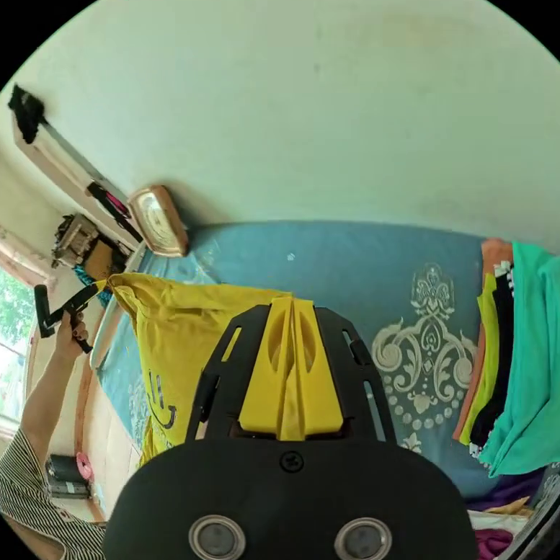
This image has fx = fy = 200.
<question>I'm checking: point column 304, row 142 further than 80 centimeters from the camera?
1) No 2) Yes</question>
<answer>1</answer>
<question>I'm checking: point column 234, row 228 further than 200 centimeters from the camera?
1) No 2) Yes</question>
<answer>1</answer>
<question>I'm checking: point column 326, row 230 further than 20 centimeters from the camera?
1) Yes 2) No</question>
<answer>1</answer>
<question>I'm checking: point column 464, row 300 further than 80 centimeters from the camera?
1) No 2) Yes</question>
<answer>1</answer>
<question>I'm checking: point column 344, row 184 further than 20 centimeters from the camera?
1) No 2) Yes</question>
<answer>2</answer>
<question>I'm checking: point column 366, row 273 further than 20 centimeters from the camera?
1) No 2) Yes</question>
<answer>2</answer>
